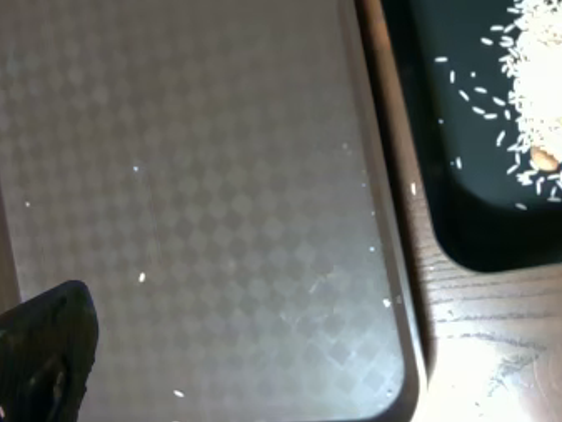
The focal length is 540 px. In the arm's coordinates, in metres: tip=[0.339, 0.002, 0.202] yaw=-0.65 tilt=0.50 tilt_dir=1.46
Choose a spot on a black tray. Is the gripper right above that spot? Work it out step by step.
Black tray: at (461, 194)
Spot straight below the gripper: (460, 195)
Gap right in the picture ~ 0.001 m
Gap up in the picture ~ 0.001 m
Picture right, in the arm's axes = (cos(yaw), sin(yaw)) = (cos(-0.65), sin(-0.65)) = (0.796, -0.605)
Picture up, in the arm's axes = (-sin(yaw), cos(yaw)) = (0.605, 0.796)
Move = gap right * picture right + gap up * picture up = 0.001 * (0.796, -0.605) + 0.001 * (0.605, 0.796) = (0.001, 0.000) m
Target = tip + move = (0.339, 0.002) + (0.001, 0.000) = (0.340, 0.002) m
Distance to move = sqrt(0.001**2 + 0.000**2) = 0.001 m
Lined up (within 0.02 m)? 0.001 < 0.02, so yes
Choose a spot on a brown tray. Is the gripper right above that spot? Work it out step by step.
Brown tray: at (162, 87)
Spot straight below the gripper: (460, 195)
Gap right in the picture ~ -0.188 m
Gap up in the picture ~ 0.063 m
Picture right, in the arm's axes = (cos(yaw), sin(yaw)) = (cos(-0.65), sin(-0.65)) = (0.796, -0.605)
Picture up, in the arm's axes = (-sin(yaw), cos(yaw)) = (0.605, 0.796)
Move = gap right * picture right + gap up * picture up = -0.188 * (0.796, -0.605) + 0.063 * (0.605, 0.796) = (-0.112, 0.164) m
Target = tip + move = (0.339, 0.002) + (-0.112, 0.164) = (0.227, 0.166) m
Distance to move = sqrt((-0.112)**2 + 0.164**2) = 0.199 m
Lined up (within 0.02 m)? 0.199 >= 0.02, so no
